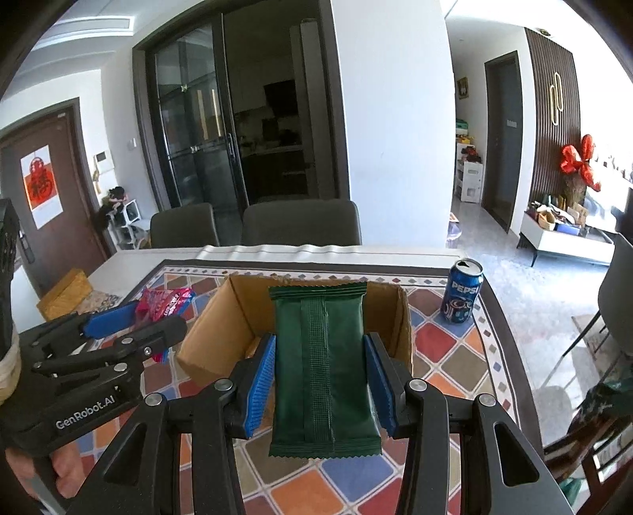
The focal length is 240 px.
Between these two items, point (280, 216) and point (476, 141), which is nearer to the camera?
point (280, 216)

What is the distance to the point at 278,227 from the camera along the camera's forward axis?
72.2cm

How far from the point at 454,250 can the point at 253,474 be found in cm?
67.2

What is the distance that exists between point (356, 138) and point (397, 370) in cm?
128.8

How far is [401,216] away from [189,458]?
1.414m

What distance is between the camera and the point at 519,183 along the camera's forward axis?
5.713 feet

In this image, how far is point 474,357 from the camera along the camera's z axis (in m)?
0.326

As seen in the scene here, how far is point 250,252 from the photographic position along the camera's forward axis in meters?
0.693

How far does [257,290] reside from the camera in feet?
1.059

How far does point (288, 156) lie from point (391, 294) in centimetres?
330.6

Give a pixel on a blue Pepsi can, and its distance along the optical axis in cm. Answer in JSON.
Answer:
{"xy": [462, 292], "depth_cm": 35.1}

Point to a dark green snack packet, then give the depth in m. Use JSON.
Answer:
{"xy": [323, 368], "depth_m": 0.111}

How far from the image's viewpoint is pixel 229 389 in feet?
0.244

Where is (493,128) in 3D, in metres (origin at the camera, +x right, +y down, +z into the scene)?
(2.234, -1.852, 2.137)

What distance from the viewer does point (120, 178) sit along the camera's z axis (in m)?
1.532

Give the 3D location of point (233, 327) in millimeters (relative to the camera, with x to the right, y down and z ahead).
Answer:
(-124, 78, 330)

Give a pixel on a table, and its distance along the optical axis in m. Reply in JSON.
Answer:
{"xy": [455, 356], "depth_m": 0.337}

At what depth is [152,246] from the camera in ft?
2.942

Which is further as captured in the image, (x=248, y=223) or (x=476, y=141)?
(x=476, y=141)

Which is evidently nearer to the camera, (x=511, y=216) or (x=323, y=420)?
(x=323, y=420)
